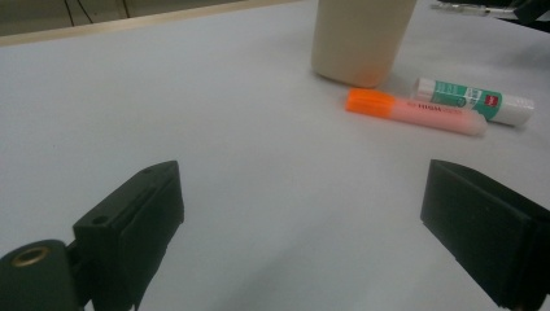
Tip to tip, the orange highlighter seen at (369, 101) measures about 119 mm.
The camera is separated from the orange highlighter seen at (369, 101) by 252 mm.
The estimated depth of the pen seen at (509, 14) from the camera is 323 mm.
